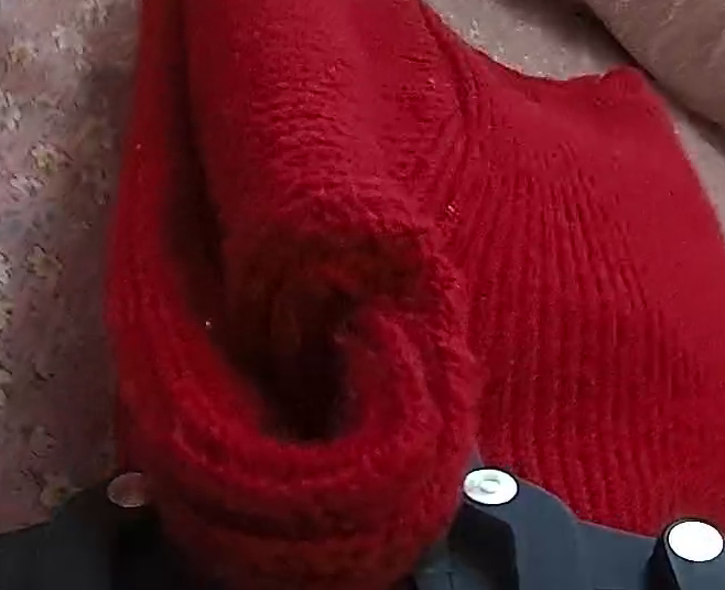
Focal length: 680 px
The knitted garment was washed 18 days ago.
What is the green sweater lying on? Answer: The sweater is red, and it's on floral fabric.
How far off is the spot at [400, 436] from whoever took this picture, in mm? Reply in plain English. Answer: The depth is 77 millimeters.
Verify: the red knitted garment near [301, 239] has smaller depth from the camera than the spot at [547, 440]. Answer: yep
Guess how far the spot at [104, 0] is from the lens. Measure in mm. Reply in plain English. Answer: Approximately 207 millimeters.
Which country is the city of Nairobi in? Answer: Nairobi is in Kenya.
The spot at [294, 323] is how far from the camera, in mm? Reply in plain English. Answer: The depth is 93 millimeters.
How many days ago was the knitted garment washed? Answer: It was washed 18 days ago.
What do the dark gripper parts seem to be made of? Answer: They seem to be made of dark plastic.
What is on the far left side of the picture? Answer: It is a pale pinkish fabric with a small floral pattern.
